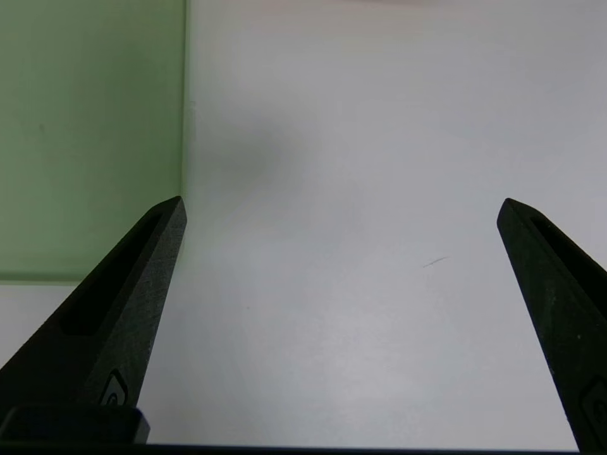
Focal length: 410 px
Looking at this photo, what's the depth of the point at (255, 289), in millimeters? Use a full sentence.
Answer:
The camera sees the point at (255, 289) at a depth of 319mm.
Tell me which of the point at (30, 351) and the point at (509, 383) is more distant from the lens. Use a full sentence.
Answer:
As for the point at (30, 351) and the point at (509, 383), the farther away is the point at (509, 383).
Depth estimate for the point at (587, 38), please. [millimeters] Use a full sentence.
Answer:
The depth at the point at (587, 38) is 346mm.
